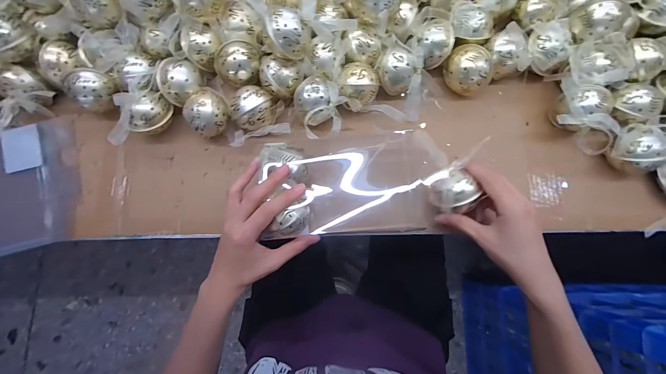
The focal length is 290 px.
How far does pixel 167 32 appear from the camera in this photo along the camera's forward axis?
37.1cm

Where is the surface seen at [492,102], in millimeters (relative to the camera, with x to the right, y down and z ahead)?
(221, -117, 407)

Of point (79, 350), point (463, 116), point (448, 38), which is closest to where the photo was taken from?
point (448, 38)

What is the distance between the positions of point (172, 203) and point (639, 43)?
615mm

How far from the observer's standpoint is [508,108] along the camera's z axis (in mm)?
405

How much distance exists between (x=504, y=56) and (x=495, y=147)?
0.114 meters

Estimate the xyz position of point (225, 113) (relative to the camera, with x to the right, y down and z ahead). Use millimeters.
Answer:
(-134, -92, 365)

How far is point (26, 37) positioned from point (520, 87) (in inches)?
24.90

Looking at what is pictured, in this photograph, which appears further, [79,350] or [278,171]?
[79,350]

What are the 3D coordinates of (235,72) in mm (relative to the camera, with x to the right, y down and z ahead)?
(-122, -145, 369)

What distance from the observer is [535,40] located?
1.238ft

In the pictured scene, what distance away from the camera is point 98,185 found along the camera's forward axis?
1.254 feet

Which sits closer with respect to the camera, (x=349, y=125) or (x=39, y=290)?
(x=349, y=125)

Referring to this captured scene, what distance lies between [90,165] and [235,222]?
0.232 meters

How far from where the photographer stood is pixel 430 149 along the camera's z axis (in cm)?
33.8

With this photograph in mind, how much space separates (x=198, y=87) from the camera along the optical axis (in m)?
0.376

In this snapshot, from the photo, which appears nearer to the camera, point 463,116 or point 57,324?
point 463,116

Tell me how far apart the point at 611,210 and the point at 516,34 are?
0.843 ft

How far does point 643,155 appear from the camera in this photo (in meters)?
0.343

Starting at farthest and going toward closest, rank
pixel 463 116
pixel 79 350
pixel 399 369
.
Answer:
pixel 79 350
pixel 463 116
pixel 399 369

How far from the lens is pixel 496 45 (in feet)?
1.202

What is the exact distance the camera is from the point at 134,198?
0.383m

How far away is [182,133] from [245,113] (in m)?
0.115
